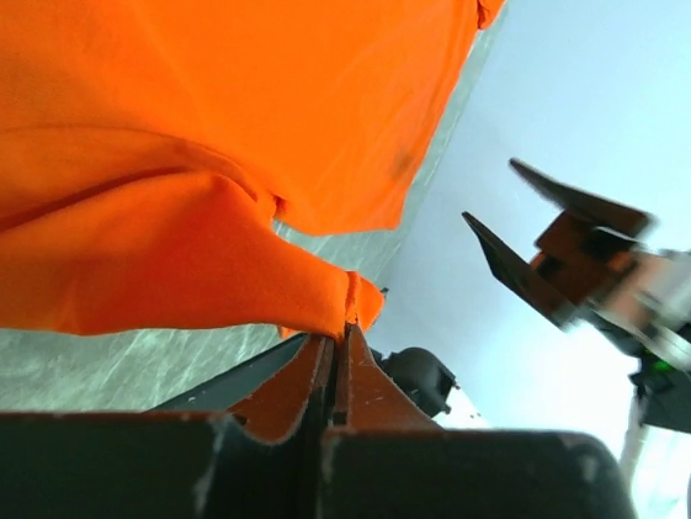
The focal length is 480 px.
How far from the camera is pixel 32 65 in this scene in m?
0.121

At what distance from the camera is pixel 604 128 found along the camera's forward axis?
73.9 centimetres

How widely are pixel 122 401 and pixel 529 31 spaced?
2.600 feet

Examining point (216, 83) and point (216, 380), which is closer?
point (216, 83)

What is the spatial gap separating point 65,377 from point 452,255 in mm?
697

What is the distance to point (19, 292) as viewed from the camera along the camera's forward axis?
0.136 m

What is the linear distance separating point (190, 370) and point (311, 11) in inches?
8.11

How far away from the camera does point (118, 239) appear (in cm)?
15.7

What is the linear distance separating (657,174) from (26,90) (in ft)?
2.697

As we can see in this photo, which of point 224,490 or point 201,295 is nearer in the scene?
point 224,490

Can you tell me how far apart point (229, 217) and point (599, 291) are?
300mm

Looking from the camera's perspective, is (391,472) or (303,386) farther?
(303,386)

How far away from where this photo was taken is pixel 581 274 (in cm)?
37.9

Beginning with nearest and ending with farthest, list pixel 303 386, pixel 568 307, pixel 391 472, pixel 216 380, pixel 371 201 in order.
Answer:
pixel 391 472 → pixel 303 386 → pixel 216 380 → pixel 568 307 → pixel 371 201

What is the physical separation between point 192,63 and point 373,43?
16.9 centimetres

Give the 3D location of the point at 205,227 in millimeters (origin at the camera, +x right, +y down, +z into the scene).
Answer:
(-49, -11, 171)

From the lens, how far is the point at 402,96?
41.9cm

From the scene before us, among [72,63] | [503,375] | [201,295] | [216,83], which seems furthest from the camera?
[503,375]

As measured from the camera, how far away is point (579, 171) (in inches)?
29.62

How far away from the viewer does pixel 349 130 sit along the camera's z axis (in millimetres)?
340

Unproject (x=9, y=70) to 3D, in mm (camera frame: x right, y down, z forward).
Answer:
(-80, -45, 117)

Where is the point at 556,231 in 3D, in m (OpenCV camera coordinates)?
(0.189, -0.025, 0.426)

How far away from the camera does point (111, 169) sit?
152 mm
